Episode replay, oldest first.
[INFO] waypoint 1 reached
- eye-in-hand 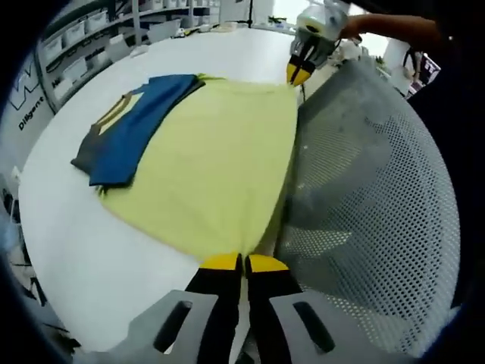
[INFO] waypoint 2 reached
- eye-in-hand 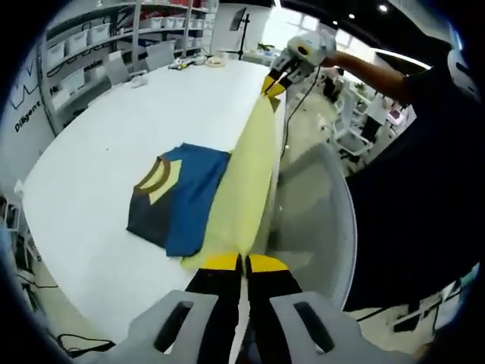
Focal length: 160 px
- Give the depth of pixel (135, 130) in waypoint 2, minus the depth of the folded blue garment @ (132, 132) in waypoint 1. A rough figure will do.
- 0.27 metres
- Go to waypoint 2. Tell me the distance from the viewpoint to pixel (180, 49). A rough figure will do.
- roughly 2.43 metres
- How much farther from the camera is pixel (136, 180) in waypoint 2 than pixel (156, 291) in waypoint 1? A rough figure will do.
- 0.25 metres
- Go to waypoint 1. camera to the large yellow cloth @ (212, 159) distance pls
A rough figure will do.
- roughly 0.20 metres
